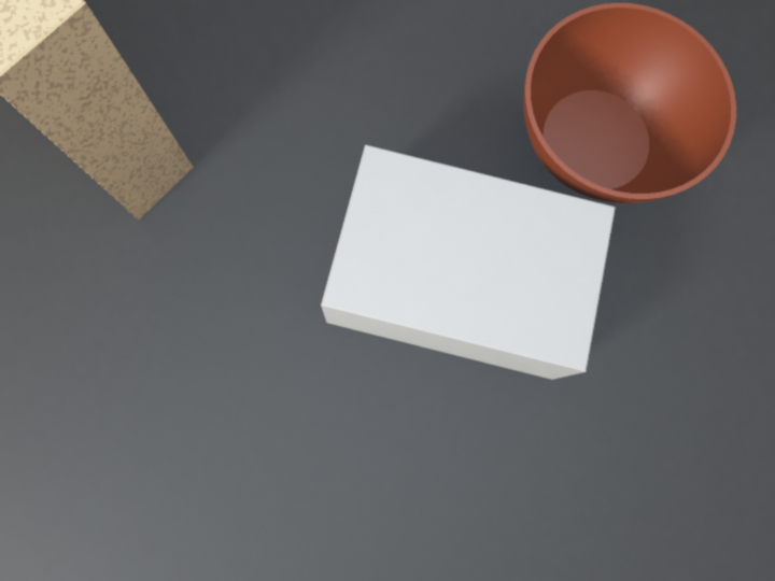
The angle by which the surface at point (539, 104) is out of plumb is 29°.
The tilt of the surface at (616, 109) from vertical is 90°.
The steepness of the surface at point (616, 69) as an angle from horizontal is 60°.
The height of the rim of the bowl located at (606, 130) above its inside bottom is 50 mm.
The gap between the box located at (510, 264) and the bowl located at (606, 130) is 5 mm.
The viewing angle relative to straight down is 12°.
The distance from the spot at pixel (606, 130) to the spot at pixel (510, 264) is 130 mm.
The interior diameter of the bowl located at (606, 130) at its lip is 107 mm.
